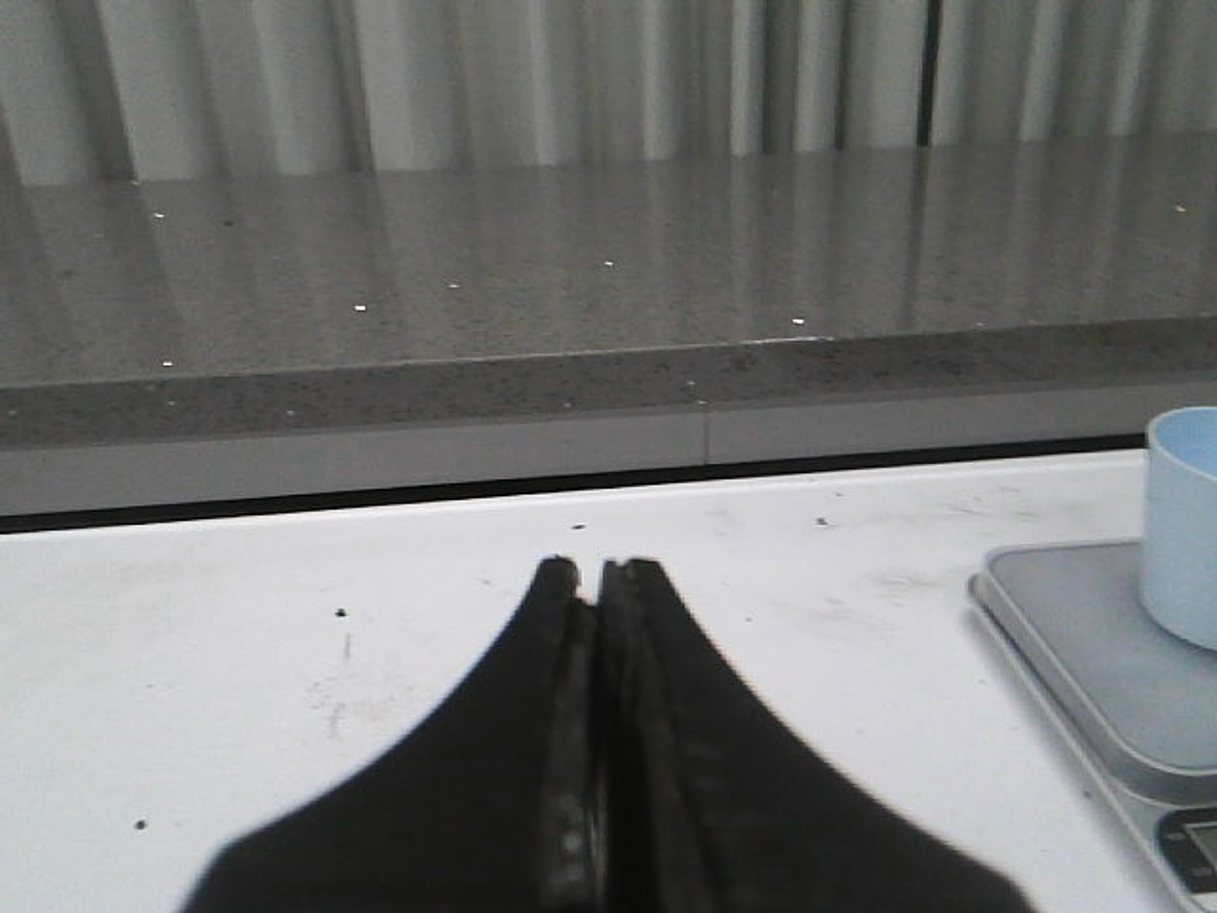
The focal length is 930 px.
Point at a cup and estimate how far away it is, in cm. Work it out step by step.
Pixel: (1181, 470)
Opposite edges: (1178, 409), (1178, 634)
Size in the image = 634 − 409 = 225 px
True size ≈ 9.4 cm
Distance = focal length × true size ÷ size in the image = 930 × 9.4 ÷ 225 = 38.9 cm
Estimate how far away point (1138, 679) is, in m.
0.373
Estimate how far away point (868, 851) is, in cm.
6.1
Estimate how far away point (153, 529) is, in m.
0.578
